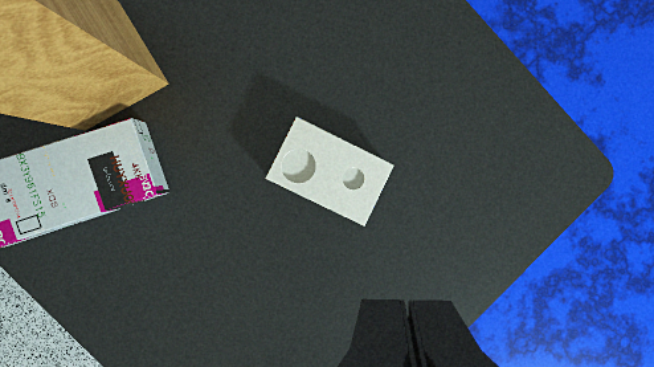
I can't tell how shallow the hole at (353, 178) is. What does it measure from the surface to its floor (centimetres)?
0.6 centimetres

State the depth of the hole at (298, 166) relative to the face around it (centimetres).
0.7 centimetres

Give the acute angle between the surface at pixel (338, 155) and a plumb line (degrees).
90 degrees

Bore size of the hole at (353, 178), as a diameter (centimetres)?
1.8 centimetres

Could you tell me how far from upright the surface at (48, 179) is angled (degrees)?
90 degrees

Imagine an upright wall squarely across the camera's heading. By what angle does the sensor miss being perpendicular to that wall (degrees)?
1 degree

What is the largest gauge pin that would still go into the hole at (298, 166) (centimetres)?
2.8 centimetres

